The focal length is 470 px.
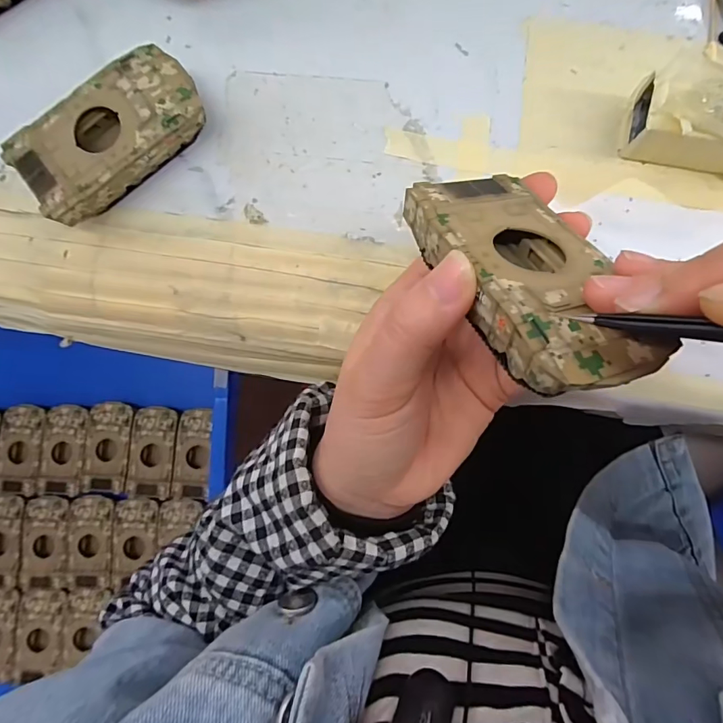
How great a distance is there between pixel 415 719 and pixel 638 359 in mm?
147

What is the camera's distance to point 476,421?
0.202 metres

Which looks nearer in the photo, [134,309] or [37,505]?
[134,309]

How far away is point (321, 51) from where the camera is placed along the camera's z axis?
0.249 meters

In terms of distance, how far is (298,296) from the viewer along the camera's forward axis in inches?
9.65

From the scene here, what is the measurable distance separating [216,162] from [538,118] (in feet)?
0.581

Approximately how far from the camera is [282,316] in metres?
0.248

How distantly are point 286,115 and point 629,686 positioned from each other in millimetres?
319

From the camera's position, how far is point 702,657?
198 millimetres

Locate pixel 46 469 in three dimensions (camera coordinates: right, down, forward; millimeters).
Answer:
(-344, 115, 588)

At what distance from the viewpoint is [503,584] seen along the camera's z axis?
1.015 ft

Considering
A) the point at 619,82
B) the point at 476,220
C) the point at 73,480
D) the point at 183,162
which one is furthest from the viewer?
the point at 73,480

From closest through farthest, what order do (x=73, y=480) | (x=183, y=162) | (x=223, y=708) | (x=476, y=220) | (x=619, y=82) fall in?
(x=476, y=220) → (x=223, y=708) → (x=619, y=82) → (x=183, y=162) → (x=73, y=480)

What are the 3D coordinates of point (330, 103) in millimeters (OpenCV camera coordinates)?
(-15, -143, 249)

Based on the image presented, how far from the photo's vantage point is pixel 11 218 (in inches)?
11.15

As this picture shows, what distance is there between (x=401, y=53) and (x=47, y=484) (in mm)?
586

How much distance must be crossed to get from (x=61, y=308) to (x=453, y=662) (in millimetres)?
263

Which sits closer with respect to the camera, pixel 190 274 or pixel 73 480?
pixel 190 274

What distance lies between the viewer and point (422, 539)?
21.3cm

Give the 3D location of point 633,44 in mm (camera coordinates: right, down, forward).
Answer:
(146, -170, 217)

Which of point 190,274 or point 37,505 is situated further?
point 37,505

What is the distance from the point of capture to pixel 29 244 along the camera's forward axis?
0.277 meters
